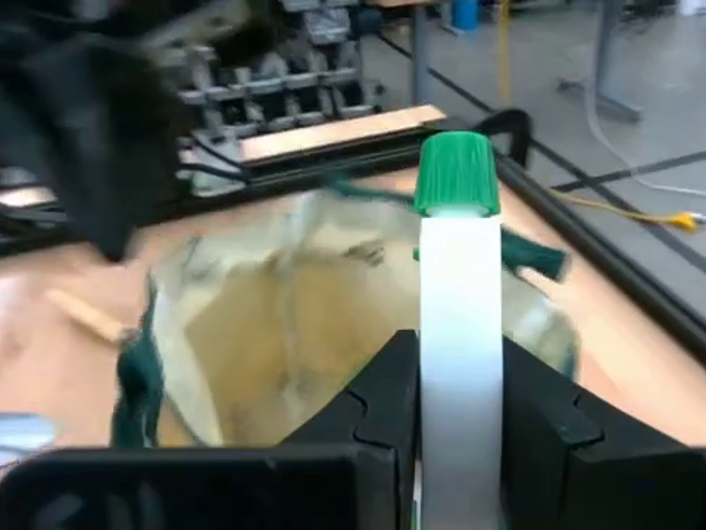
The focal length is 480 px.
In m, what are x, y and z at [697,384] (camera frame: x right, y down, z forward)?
(0.230, 0.080, 0.296)

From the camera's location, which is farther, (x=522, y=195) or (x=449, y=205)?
(x=522, y=195)

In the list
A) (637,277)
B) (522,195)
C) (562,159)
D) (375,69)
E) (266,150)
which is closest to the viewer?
(637,277)

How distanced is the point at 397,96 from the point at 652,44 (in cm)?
215.7

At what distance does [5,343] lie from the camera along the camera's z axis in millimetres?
414

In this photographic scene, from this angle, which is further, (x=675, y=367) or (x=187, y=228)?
(x=187, y=228)

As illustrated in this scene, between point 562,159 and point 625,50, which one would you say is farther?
point 625,50

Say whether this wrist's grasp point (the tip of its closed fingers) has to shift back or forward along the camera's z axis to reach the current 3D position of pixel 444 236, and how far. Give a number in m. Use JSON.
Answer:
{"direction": "back", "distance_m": 0.024}

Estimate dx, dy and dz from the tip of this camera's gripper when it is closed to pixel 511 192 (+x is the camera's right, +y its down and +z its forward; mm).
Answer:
(152, -99, 401)

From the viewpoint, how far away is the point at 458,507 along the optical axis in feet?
0.256

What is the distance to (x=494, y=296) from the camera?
79 mm

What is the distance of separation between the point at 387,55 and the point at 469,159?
3.770 m

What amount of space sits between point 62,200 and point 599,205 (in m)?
2.042

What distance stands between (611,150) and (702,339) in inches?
89.52

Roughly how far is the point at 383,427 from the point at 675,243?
197.1 centimetres

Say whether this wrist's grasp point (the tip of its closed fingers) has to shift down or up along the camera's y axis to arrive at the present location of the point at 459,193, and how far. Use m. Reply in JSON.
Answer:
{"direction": "up", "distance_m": 0.032}

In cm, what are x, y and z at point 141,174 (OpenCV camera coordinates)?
(-9.0, -3.9, 21.3)

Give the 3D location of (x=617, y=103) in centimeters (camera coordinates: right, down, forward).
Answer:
(151.0, -92.3, 259.7)

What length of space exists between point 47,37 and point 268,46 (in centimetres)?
8.6

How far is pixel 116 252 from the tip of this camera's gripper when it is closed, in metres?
0.142

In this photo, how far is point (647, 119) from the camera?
247.6cm

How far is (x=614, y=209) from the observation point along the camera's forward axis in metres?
1.845

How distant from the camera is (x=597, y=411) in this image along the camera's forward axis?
0.064 metres

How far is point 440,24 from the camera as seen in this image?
389.4 cm

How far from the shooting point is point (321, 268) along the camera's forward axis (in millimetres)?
204

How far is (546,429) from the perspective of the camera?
0.063 meters

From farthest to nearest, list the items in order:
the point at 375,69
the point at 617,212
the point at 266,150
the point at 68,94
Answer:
1. the point at 375,69
2. the point at 617,212
3. the point at 266,150
4. the point at 68,94
